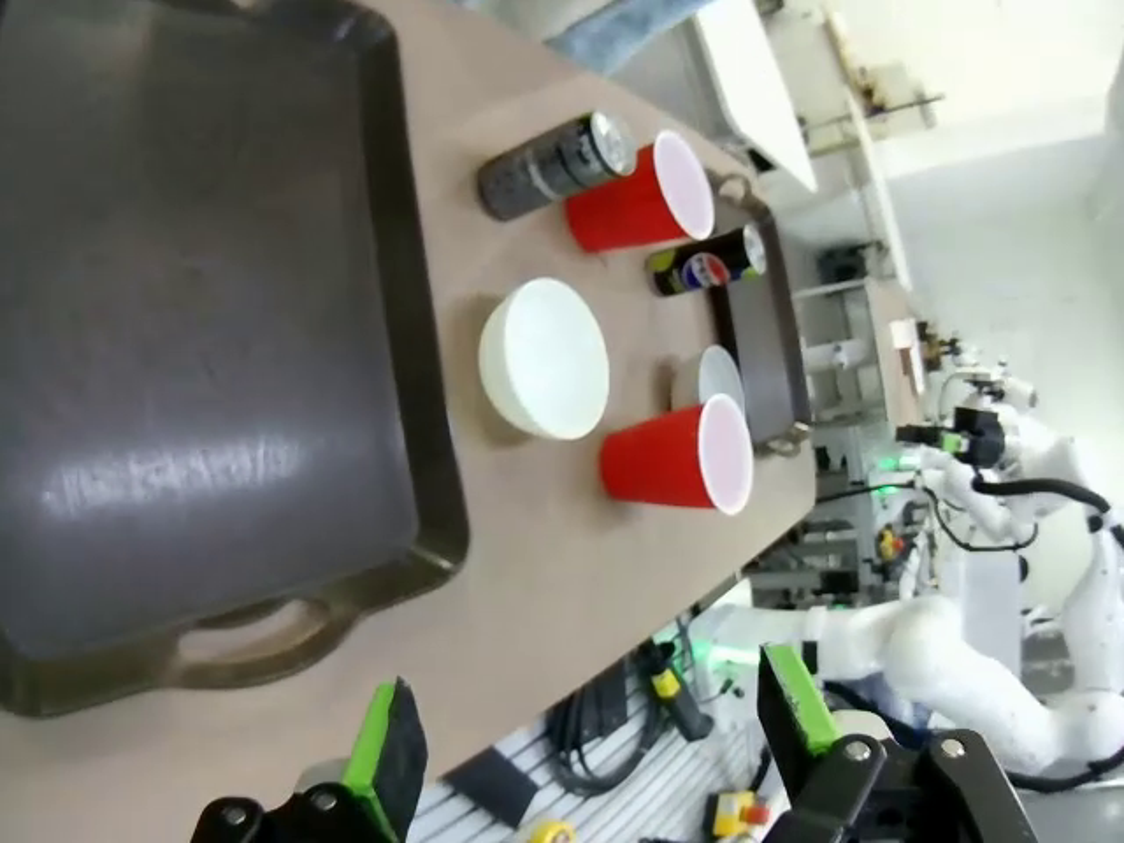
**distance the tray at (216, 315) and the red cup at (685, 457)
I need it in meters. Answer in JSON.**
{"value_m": 0.330}

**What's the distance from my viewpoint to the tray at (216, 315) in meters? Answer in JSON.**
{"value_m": 0.295}

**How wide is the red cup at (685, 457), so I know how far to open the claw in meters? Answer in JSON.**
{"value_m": 0.073}

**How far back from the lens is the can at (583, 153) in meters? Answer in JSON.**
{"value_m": 0.403}

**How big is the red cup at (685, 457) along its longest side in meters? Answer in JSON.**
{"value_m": 0.126}

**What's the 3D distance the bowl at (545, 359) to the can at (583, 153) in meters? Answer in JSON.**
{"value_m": 0.145}

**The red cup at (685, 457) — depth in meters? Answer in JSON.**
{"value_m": 0.464}

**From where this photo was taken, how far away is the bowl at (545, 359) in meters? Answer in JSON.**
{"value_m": 0.442}

